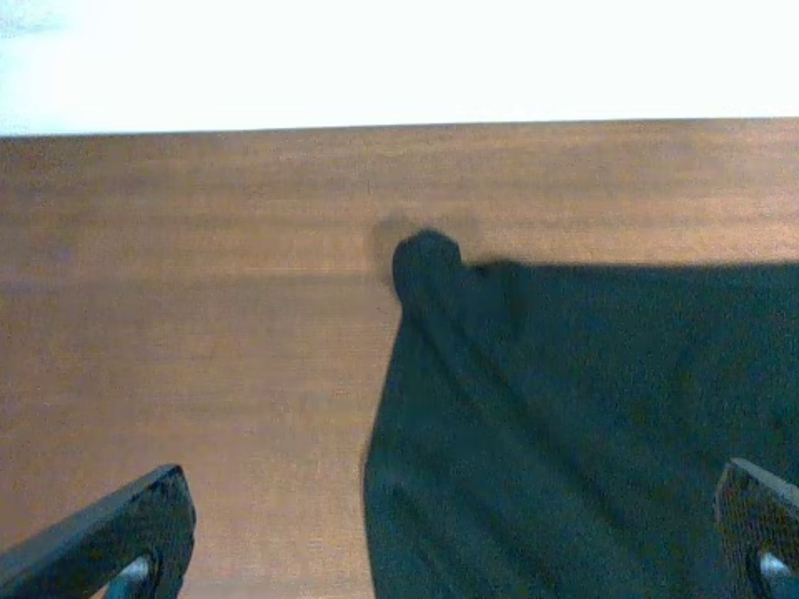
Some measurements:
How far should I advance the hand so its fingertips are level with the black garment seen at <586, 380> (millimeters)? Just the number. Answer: 288
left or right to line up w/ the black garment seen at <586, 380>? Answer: right
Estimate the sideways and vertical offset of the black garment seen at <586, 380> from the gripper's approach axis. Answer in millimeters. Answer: right: 103, down: 174
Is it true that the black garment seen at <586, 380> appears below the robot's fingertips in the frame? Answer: no
